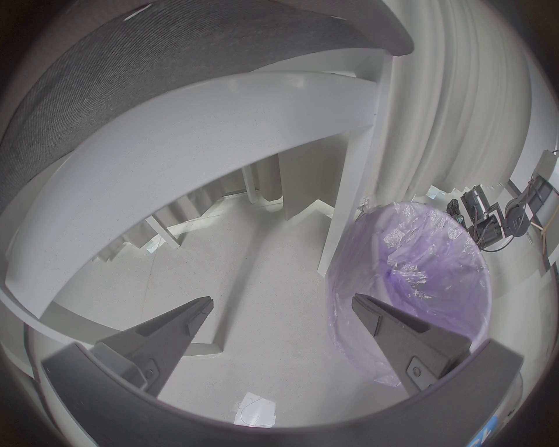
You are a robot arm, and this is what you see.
is point <230, 121> nearer to camera compared to point <315, 320>
=> yes
Point <180, 280> — depth?
=> 15.7 inches
I'd like the distance from the camera to point <231, 167>.
=> 2.5 inches
Work out how far point <343, 140> is from the camera's viewpoint.
=> 13.1 inches
Less than 3 inches between the lens and point <365, 287>?
=> no
Point <230, 121> from point <231, 167>, distance?
=> 0.8 inches
What's the camera depth reading for point <375, 324>?
=> 2.3 inches
